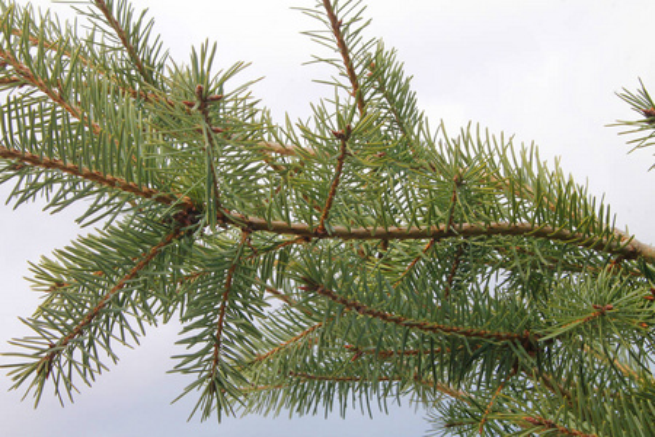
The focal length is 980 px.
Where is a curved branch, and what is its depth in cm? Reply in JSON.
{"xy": [460, 232], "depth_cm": 58.7}
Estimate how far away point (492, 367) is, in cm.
65.7
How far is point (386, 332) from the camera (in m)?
0.597
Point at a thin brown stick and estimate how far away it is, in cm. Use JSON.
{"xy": [419, 324], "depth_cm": 59.7}
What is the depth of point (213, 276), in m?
0.587
